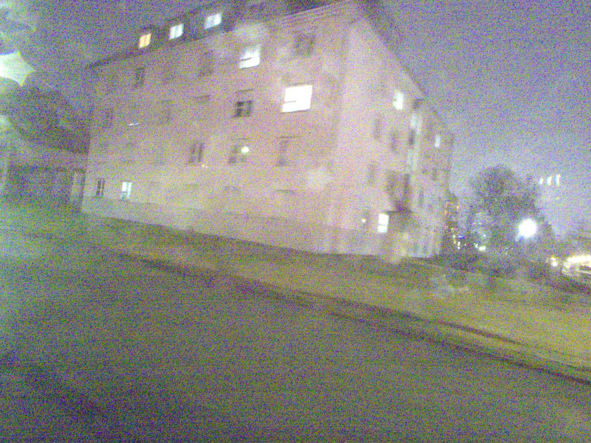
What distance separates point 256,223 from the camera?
1984cm

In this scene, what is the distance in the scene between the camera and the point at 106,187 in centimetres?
2940

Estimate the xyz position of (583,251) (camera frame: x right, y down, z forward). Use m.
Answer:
(26.62, 2.71, 32.32)

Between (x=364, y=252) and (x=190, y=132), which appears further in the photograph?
(x=190, y=132)

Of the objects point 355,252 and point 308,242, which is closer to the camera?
point 308,242

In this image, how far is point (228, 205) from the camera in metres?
21.4

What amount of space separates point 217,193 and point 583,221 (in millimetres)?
32481

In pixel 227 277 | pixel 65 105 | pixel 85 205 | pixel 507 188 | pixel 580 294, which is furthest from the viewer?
pixel 507 188

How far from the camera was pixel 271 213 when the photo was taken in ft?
63.7

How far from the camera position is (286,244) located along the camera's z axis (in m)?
18.5

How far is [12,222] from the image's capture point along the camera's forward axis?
15972 millimetres

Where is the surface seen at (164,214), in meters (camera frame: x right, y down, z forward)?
(-8.66, -0.43, 24.72)

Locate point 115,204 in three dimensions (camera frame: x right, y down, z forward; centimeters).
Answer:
(-1354, -120, 2834)

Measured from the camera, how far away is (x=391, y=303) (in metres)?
7.34

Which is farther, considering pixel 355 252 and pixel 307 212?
pixel 355 252

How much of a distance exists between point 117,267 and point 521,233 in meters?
70.8

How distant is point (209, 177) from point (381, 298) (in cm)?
1673

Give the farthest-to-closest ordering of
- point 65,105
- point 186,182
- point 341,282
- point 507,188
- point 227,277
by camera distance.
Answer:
point 507,188 > point 65,105 > point 186,182 > point 341,282 > point 227,277

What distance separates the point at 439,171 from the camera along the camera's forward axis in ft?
109

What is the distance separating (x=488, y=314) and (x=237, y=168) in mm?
16114

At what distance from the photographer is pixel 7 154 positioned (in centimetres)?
4235

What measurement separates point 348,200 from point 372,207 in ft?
10.5

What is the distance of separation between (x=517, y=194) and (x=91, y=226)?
65.7 meters
